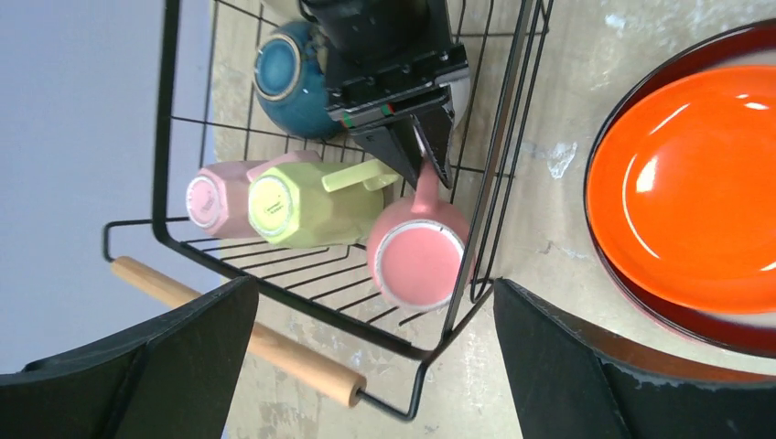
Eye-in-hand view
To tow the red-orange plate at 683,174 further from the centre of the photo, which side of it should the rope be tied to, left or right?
right
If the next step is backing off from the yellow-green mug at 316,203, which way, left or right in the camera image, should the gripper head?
right
